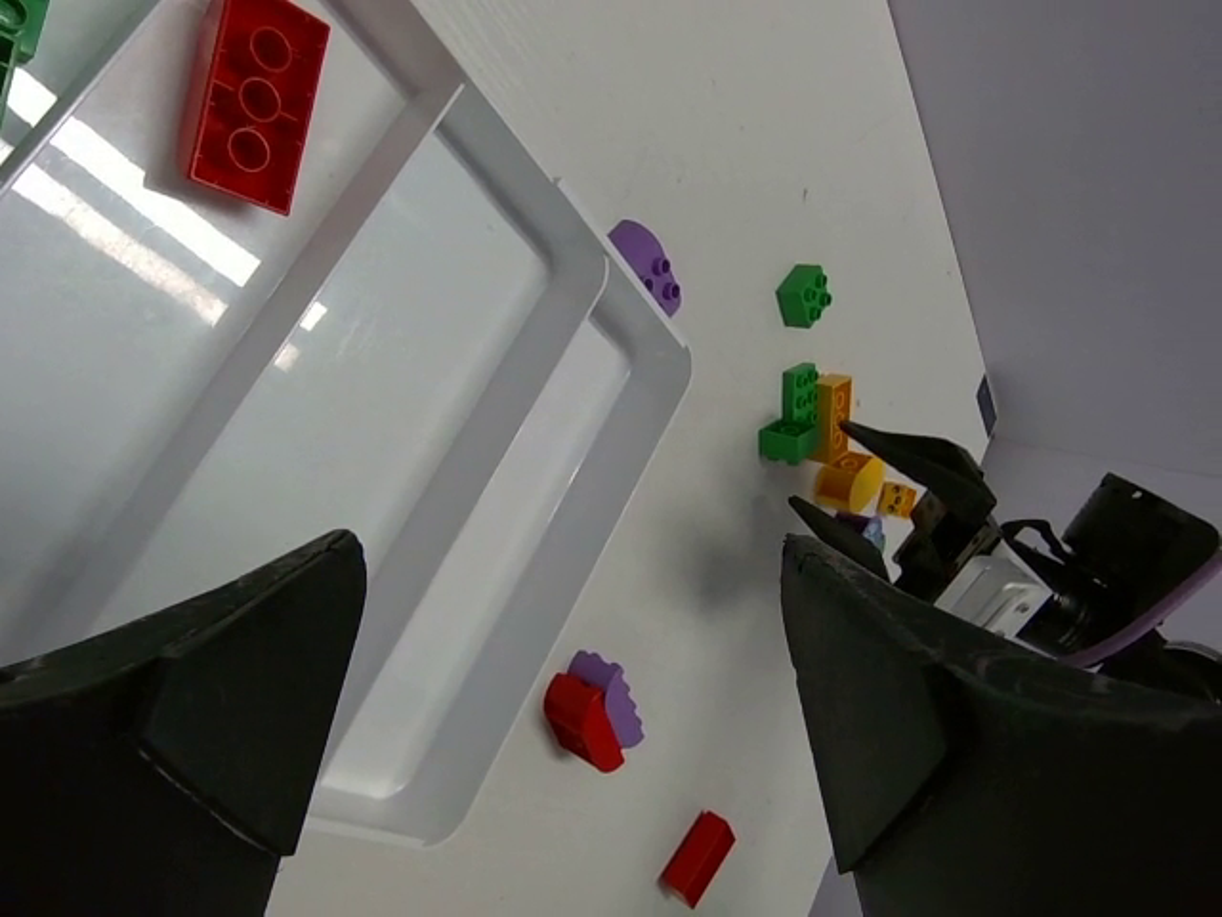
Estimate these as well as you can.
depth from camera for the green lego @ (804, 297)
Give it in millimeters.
513
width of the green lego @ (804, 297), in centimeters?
3.4
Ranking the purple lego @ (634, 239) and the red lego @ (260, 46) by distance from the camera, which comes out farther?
purple lego
